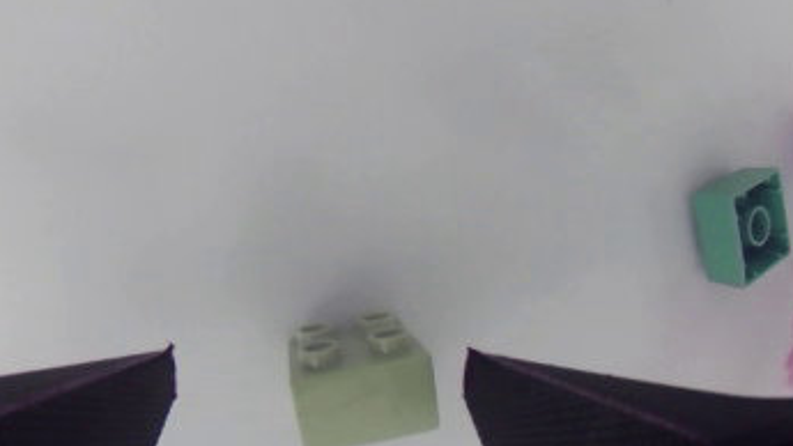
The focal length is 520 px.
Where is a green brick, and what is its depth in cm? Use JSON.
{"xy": [364, 394], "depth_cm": 11.0}
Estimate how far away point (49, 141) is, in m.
0.129
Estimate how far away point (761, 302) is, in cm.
15.5
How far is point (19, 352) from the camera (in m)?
0.132
